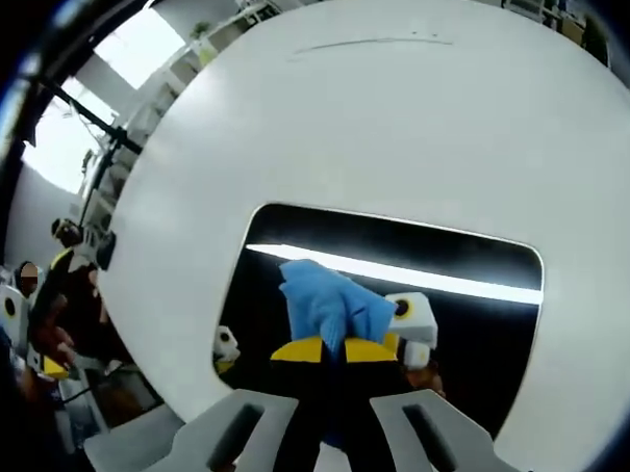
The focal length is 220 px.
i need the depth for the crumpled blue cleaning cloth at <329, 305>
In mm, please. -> About 108 millimetres.
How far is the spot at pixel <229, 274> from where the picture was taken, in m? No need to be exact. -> The camera is 0.18 metres from the spot at pixel <229, 274>.
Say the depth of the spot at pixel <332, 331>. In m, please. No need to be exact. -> It's about 0.10 metres away.
